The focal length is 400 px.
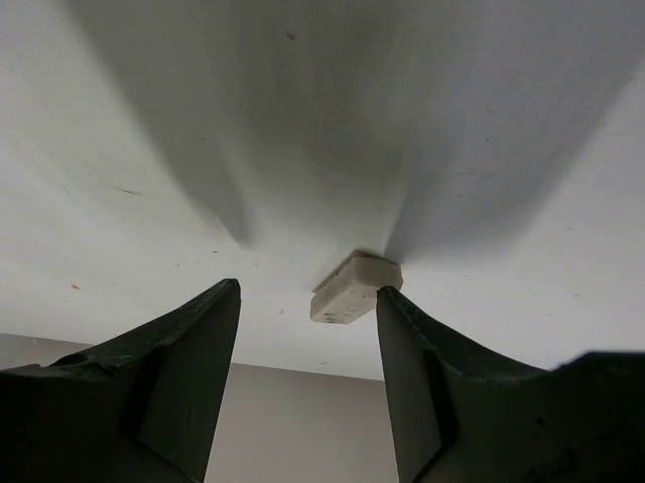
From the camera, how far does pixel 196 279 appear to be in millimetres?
208

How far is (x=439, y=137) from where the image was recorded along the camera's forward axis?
0.094m

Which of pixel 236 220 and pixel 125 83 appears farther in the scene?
pixel 236 220

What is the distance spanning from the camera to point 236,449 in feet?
1.352

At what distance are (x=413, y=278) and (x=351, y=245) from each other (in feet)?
0.118

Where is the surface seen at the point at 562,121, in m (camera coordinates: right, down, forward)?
(0.052, -0.027, 0.085)

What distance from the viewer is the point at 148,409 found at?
73 mm

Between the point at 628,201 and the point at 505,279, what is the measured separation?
0.188 feet

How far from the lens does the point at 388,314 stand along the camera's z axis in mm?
119

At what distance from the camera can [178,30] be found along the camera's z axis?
7.8 centimetres

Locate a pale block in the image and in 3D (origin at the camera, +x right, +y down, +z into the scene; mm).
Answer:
(354, 289), at (12, 17, 155)

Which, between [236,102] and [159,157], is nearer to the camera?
[236,102]

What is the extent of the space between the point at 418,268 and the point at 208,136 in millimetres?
94

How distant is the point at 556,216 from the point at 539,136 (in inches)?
1.41

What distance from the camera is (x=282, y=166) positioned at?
11.3 cm

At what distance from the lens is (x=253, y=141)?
0.105 meters

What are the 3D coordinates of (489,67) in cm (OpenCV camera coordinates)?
(3.2, -3.4, 7.6)
